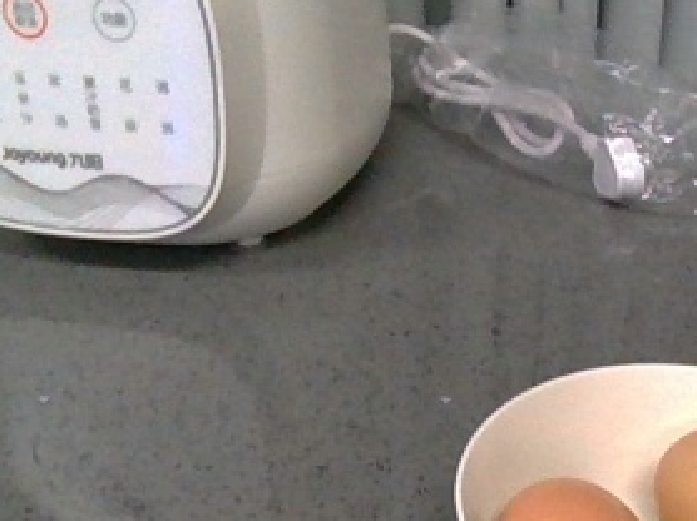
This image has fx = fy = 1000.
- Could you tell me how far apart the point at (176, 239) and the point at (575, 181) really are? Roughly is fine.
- 22 centimeters.
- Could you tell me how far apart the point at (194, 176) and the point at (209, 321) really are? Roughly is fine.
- 6 centimeters.
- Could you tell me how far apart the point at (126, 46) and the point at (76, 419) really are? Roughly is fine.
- 14 centimeters.
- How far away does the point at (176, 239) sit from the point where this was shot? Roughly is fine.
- 45 centimeters.
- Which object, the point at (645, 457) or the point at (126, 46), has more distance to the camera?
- The point at (126, 46).
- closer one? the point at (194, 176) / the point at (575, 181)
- The point at (194, 176).
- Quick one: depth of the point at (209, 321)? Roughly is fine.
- 42 centimeters.
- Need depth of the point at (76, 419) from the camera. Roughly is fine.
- 36 centimeters.
